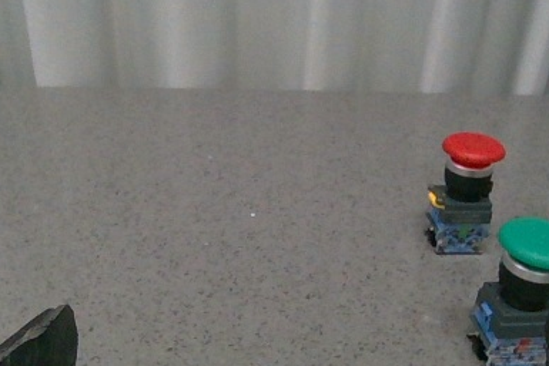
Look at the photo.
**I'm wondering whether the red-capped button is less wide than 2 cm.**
no

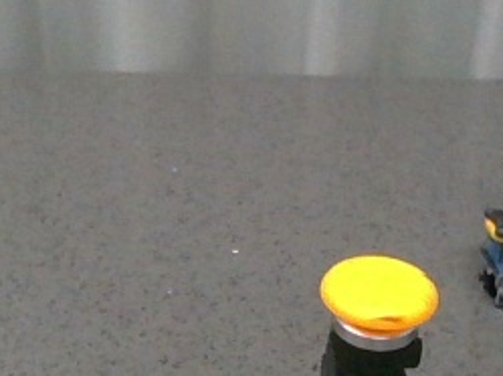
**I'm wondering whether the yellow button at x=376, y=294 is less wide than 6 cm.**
yes

